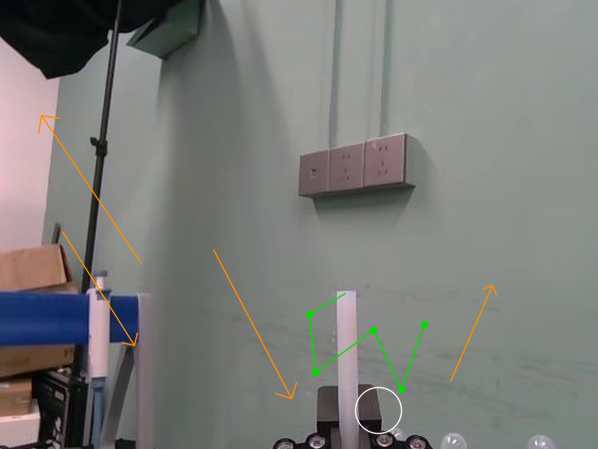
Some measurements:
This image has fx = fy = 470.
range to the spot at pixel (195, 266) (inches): 51.5
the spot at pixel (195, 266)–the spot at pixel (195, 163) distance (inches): 12.0
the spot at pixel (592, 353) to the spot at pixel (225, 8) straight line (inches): 49.8
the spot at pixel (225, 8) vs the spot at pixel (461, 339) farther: spot at pixel (225, 8)
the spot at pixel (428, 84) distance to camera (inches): 31.8
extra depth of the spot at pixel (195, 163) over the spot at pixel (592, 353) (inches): 32.0
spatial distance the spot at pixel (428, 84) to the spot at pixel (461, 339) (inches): 17.2
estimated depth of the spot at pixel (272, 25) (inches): 46.5
